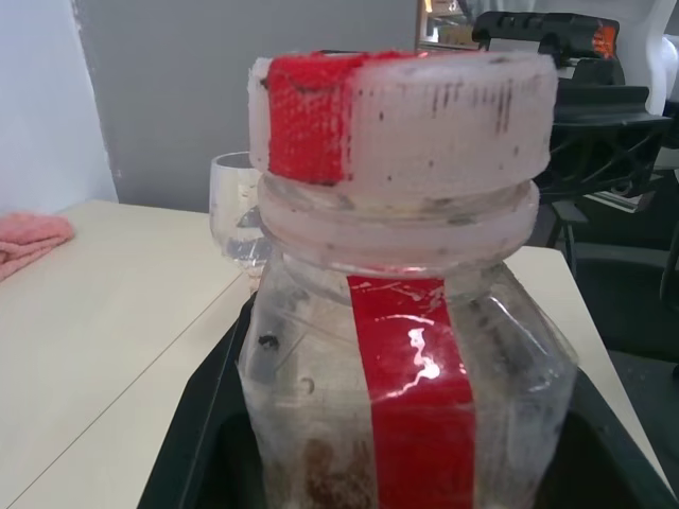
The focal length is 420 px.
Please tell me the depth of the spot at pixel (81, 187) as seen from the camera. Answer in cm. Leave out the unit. 73.3
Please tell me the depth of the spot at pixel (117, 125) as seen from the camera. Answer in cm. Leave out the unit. 73.8
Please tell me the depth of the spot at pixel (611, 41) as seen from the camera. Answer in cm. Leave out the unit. 12.2
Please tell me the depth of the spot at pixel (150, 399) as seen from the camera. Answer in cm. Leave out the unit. 32.8
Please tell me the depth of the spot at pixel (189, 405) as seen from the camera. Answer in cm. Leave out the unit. 6.3
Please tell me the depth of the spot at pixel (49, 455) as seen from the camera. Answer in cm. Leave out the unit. 28.3
